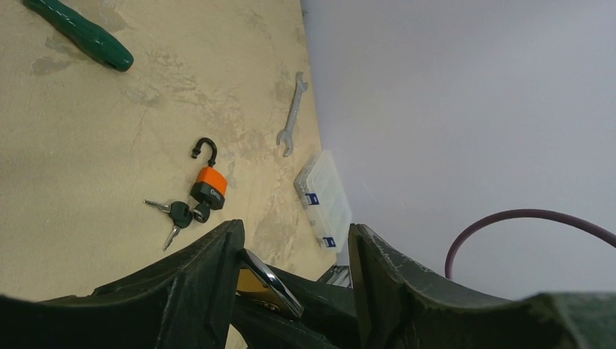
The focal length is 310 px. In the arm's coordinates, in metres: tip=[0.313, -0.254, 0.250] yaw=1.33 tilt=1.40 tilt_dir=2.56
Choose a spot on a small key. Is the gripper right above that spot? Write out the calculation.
Small key: pixel (178, 210)
Where the gripper would land: (41, 252)
Offset right in the picture ≈ 0.116 m
Offset up in the picture ≈ 0.058 m
Picture right, in the arm's axes = (cos(yaw), sin(yaw)) = (cos(1.33), sin(1.33)) = (0.238, 0.971)
Picture up, in the arm's axes = (-sin(yaw), cos(yaw)) = (-0.971, 0.238)
Move = offset right × picture right + offset up × picture up = 0.116 × (0.238, 0.971) + 0.058 × (-0.971, 0.238) = (-0.029, 0.126) m
New position = tip + move = (0.313, -0.254) + (-0.029, 0.126) = (0.284, -0.128) m
Distance to move = √((-0.029)² + 0.126²) = 0.129 m
Lined up (within 0.02 m)? 0.129 ≥ 0.02, so no
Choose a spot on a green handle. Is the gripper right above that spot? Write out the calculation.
Green handle: pixel (95, 41)
Where the gripper would land: (41, 252)
Offset right in the picture ≈ -0.019 m, ignoring height (the point only appears right of the landing spot because of the viewpoint)
Offset up in the picture ≈ 0.185 m
Picture right, in the arm's axes = (cos(yaw), sin(yaw)) = (cos(1.33), sin(1.33)) = (0.238, 0.971)
Picture up, in the arm's axes = (-sin(yaw), cos(yaw)) = (-0.971, 0.238)
Move = offset right × picture right + offset up × picture up = -0.019 × (0.238, 0.971) + 0.185 × (-0.971, 0.238) = (-0.184, 0.026) m
New position = tip + move = (0.313, -0.254) + (-0.184, 0.026) = (0.129, -0.228) m
Distance to move = √((-0.184)² + 0.026²) = 0.186 m
Lined up (within 0.02 m)? 0.186 ≥ 0.02, so no
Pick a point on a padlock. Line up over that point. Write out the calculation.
Padlock: pixel (208, 190)
Where the gripper would land: (41, 252)
Offset right in the picture ≈ 0.145 m
Offset up in the picture ≈ 0.088 m
Picture right, in the arm's axes = (cos(yaw), sin(yaw)) = (cos(1.33), sin(1.33)) = (0.238, 0.971)
Picture up, in the arm's axes = (-sin(yaw), cos(yaw)) = (-0.971, 0.238)
Move = offset right × picture right + offset up × picture up = 0.145 × (0.238, 0.971) + 0.088 × (-0.971, 0.238) = (-0.051, 0.162) m
New position = tip + move = (0.313, -0.254) + (-0.051, 0.162) = (0.262, -0.092) m
Distance to move = √((-0.051)² + 0.162²) = 0.170 m
Lined up before the move (within 0.02 m)? 0.170 ≥ 0.02, so no
